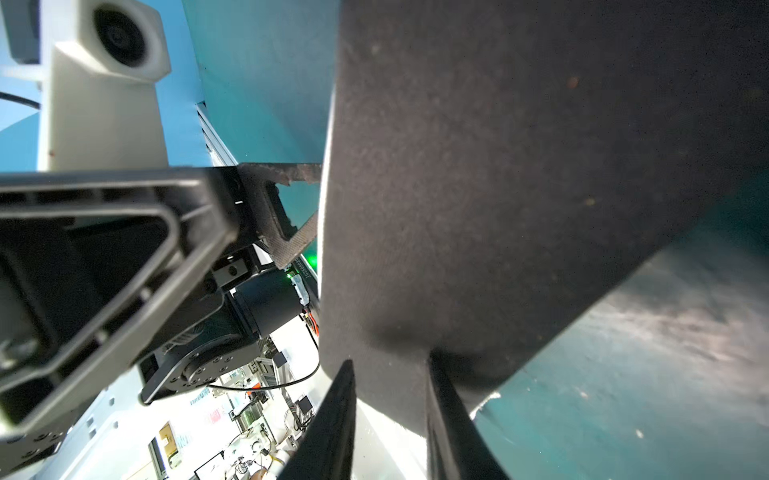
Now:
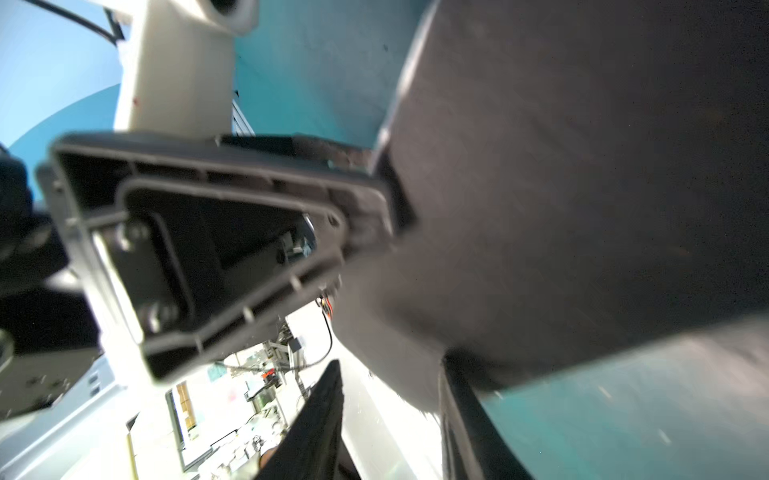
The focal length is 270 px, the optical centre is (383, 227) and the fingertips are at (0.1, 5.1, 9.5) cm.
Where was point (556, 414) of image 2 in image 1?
[538, 415]
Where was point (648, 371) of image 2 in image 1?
[619, 371]
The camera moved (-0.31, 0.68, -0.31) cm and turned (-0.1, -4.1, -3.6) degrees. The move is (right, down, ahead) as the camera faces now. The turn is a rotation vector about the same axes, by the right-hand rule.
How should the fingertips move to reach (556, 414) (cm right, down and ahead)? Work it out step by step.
Same point in image 1: (538, 415)
Lens distortion: small
Corrected for the turn = (538, 415) rotated by (0.1, 4.1, 3.6) degrees = (552, 433)
Parallax in y = 433 - 414 = 19 px
Pixels from centre = 433 - 227 = 206 px
Depth = (focal length × move down - pixels from centre × move ahead) / parallax = (270 × 0.68 - 206 × (-0.31)) / 19 = (183.6 - (-63.86)) / 19 = 247.46 / 19 = 13.0 cm
Right of the camera ≈ 8.3 cm
Down from the camera ≈ 8.4 cm
Offset = (right, down, depth) - fingertips = (8.3, 8.4, 13.0) - (0.1, 5.1, 9.5) = (8.2, 3.3, 3.5) cm
Would the fingertips close on that exact spot? no
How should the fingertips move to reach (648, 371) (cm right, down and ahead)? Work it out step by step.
Same point in image 1: (619, 371)
Lens distortion: small
Corrected for the turn = (619, 371) rotated by (0.1, 4.1, 3.6) degrees = (645, 396)
Parallax in y = 396 - 371 = 25 px
Pixels from centre = 396 - 227 = 169 px
Depth = (focal length × move down - pixels from centre × move ahead) / parallax = (270 × 0.68 - 169 × (-0.31)) / 25 = (183.6 - (-52.39)) / 25 = 235.99 / 25 = 9.4 cm
Right of the camera ≈ 9.3 cm
Down from the camera ≈ 4.7 cm
Offset = (right, down, depth) - fingertips = (9.3, 4.7, 9.4) - (0.1, 5.1, 9.5) = (9.2, -0.4, -0.1) cm
Would the fingertips close on that exact spot? no
